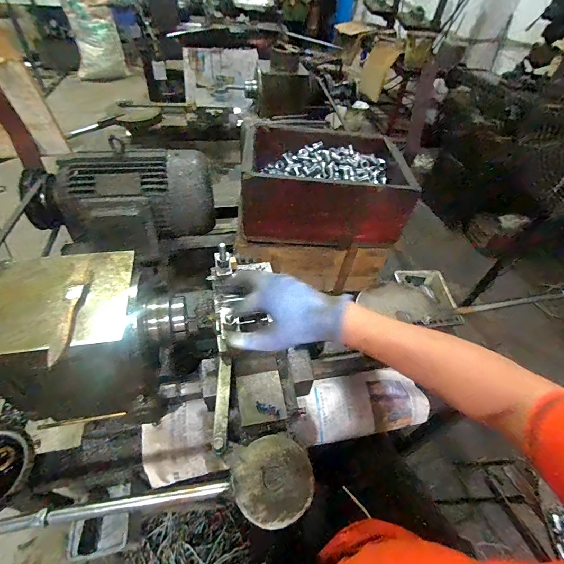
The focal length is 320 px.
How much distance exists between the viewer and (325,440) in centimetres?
58.6

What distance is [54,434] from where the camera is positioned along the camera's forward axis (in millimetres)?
544

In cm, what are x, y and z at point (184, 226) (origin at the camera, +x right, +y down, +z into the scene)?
(-21.4, -12.3, 69.6)

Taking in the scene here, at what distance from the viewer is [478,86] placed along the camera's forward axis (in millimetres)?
2004

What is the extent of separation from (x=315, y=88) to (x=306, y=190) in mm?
823

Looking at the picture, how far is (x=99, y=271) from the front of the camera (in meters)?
0.432

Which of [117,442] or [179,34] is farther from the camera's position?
[179,34]

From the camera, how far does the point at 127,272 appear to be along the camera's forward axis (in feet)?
1.434

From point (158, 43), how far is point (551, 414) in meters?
2.932

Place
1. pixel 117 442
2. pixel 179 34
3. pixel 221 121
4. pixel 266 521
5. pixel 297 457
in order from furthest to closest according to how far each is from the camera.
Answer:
pixel 179 34 → pixel 221 121 → pixel 117 442 → pixel 297 457 → pixel 266 521

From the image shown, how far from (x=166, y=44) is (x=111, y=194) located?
91.10 inches

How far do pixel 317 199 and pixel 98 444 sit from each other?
617mm

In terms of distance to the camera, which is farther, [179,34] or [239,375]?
[179,34]

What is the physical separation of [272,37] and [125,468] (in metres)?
2.822

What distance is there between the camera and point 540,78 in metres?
1.886

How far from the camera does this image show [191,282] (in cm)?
74.8

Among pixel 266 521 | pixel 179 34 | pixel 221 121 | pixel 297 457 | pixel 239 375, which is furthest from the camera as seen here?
pixel 179 34

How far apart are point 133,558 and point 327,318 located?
1.119m

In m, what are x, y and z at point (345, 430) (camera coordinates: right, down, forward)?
(0.120, 0.281, 0.596)

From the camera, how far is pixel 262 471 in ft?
1.324

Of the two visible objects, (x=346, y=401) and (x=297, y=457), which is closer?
(x=297, y=457)

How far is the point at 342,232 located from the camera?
0.688m

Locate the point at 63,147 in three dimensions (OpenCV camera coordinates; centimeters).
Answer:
(-55.3, -33.9, 80.0)
